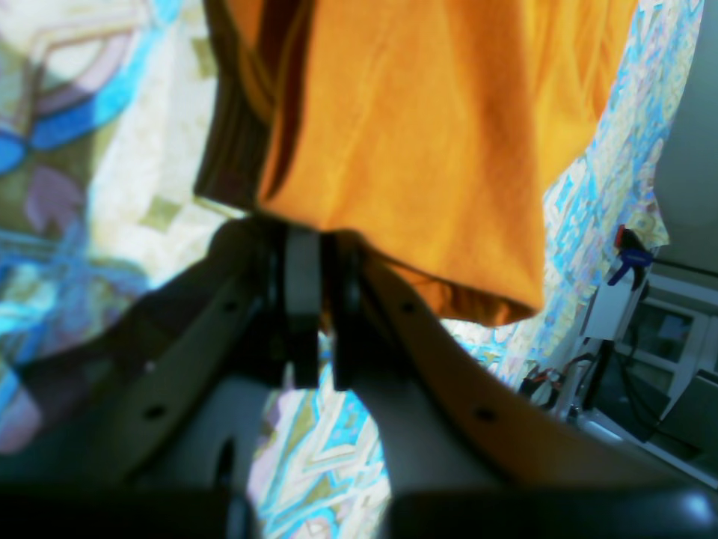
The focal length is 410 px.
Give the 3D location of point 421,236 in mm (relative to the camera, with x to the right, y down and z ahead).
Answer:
(19, -11, 133)

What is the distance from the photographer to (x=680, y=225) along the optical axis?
29.32 inches

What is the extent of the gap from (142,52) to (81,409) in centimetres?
7.5

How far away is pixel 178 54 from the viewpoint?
0.255 ft

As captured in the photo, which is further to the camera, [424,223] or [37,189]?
[424,223]

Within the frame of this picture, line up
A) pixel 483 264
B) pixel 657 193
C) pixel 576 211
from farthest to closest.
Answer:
pixel 657 193 > pixel 576 211 > pixel 483 264

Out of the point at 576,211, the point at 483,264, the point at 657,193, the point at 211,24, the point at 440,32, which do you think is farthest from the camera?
the point at 657,193

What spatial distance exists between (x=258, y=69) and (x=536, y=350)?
47.8cm

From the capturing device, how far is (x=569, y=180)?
34.8 cm

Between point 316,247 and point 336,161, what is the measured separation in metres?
0.023

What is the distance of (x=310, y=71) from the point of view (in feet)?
0.299

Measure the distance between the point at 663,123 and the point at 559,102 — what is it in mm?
556

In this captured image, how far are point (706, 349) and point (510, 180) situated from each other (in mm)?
3812

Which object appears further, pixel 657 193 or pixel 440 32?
pixel 657 193

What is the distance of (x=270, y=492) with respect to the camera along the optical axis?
147 millimetres

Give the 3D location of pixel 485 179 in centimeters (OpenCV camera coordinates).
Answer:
(4.0, -2.9, 13.8)

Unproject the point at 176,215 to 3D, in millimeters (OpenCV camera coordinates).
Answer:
(-41, -12, 88)

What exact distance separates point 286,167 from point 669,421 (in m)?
1.335

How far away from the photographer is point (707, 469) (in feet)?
3.693

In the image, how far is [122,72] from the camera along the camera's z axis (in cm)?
7.0

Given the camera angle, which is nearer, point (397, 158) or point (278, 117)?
point (278, 117)

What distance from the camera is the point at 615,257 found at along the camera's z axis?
73.1 centimetres

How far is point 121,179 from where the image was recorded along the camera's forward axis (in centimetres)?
7.6
